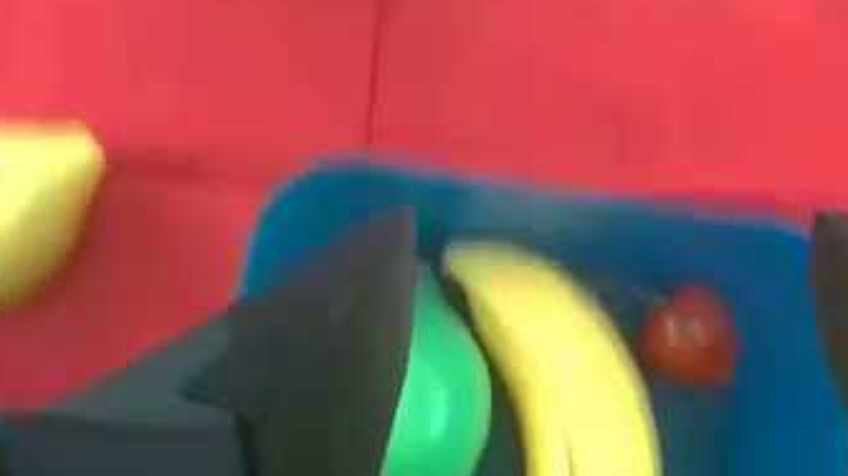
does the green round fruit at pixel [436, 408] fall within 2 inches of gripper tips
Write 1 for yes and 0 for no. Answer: 0
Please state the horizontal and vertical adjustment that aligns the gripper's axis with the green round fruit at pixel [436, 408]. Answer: 1.2 inches left; 2.4 inches down
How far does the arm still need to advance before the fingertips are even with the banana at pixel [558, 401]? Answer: 2.4 inches
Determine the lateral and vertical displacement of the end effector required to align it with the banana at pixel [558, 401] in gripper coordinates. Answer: 0.2 inches left; 2.8 inches down
